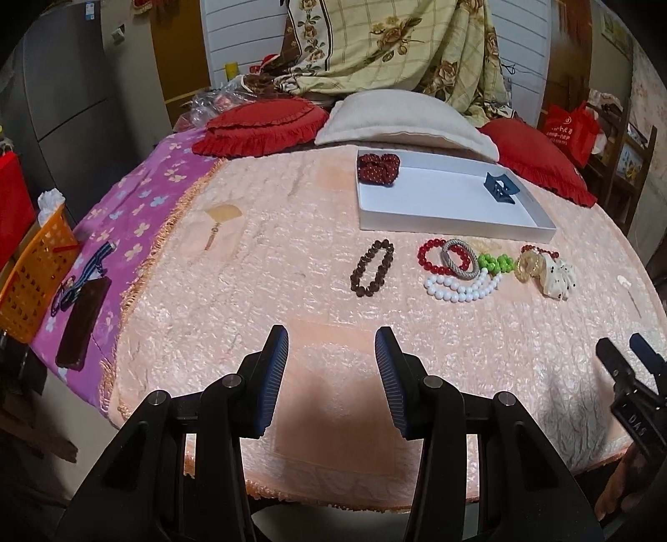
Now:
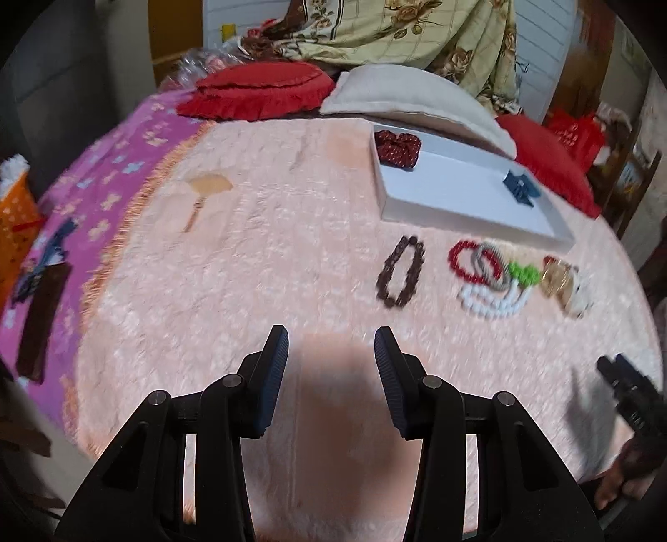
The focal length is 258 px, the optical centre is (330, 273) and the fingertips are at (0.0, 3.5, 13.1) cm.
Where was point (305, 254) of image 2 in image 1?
[296, 260]
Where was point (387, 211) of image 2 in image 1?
[363, 222]
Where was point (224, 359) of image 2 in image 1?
[231, 336]
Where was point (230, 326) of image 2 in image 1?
[237, 312]
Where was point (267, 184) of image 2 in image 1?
[268, 209]
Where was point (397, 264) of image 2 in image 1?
[369, 263]
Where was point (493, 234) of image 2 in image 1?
[467, 231]
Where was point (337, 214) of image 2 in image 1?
[322, 229]
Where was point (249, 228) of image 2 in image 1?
[254, 244]
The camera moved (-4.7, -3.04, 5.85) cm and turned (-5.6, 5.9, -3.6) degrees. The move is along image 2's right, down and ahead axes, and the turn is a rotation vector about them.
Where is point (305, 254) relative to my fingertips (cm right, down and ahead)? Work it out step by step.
Match in image 1: (296, 260)
Lens distortion: small
Corrected for the turn = (296, 260) rotated by (5.6, -5.9, 3.6) degrees = (270, 231)
Disparity in x = 270 - 305 = -35 px
Pixels from centre = 270 - 330 = -60 px
Depth = (focal length · move right - pixels from centre · move ahead) / disparity = (258 · (-4.7) - (-60) · 5.85) / (-35) = (-1212.6 - (-351)) / (-35) = -861.6 / (-35) = 24.6 cm
Right of the camera = (x - centre x) · depth / focal length = (305 - 330) · 24.6 / 258 = -2.4 cm
Down from the camera = (y - centre y) · depth / focal length = (254 - 273) · 24.6 / 258 = -1.8 cm
From the fingertips = (right, down, depth) - fingertips = (-2.4, -1.8, 24.6) - (0.0, 3.5, 13.1) = (-2.4, -5.3, 11.5) cm
Between the fingers? no
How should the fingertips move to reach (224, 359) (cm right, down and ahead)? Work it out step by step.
Match in image 1: (231, 336)
Lens distortion: significant, but it mostly cancels in the depth
Corrected for the turn = (231, 336) rotated by (5.6, -5.9, 3.6) degrees = (198, 305)
Disparity in y = 305 - 359 = -54 px
Pixels from centre = 305 - 273 = 32 px
Depth = (focal length · move down - pixels from centre · move ahead) / disparity = (258 · (-3.04) - 32 · 5.85) / (-54) = (-784.32 - 187.2) / (-54) = -971.52 / (-54) = 18.0 cm
Right of the camera ≈ -8.2 cm
Down from the camera ≈ 6.7 cm
From the fingertips = (right, down, depth) - fingertips = (-8.2, 6.7, 18.0) - (0.0, 3.5, 13.1) = (-8.2, 3.2, 4.9) cm
Between the fingers? no
